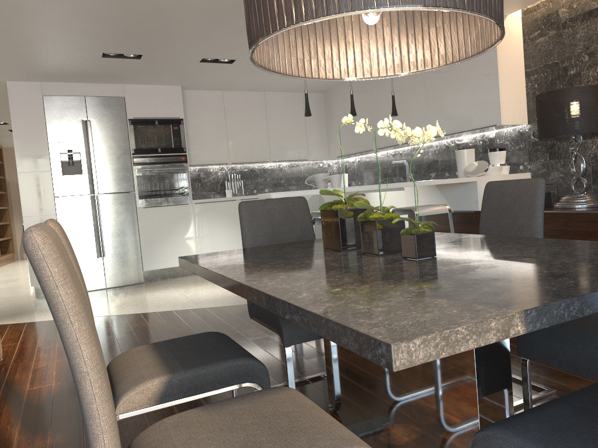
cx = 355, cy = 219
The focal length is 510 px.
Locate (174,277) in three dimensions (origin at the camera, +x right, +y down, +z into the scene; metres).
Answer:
(-2.37, 0.77, 6.73)

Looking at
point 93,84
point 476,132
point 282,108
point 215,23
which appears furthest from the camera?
point 282,108

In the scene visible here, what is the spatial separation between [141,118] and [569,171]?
504cm

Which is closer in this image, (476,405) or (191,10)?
(476,405)

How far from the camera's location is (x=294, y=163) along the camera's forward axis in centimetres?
812

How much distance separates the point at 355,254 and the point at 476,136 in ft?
13.8

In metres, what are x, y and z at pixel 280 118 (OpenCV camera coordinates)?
(-1.11, -1.50, 7.65)

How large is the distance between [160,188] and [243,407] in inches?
232

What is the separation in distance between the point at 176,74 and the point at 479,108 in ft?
11.7

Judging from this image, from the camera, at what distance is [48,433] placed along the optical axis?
230 centimetres

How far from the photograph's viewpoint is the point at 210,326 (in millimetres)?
3997

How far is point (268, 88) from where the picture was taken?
731 centimetres

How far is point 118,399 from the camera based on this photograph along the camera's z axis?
143cm

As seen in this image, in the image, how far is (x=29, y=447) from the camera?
2.17 metres

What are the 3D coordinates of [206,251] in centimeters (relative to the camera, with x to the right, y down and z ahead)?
(-200, 44, 689)

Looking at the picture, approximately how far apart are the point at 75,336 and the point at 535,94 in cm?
485

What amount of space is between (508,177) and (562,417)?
409cm

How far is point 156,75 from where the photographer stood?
6.07 meters

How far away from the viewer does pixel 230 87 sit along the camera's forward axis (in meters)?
7.03

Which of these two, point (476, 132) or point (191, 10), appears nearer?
point (191, 10)

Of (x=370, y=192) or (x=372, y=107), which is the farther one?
(x=372, y=107)

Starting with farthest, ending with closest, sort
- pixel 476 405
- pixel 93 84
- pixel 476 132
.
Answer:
pixel 93 84 > pixel 476 132 > pixel 476 405

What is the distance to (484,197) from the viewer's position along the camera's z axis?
256cm
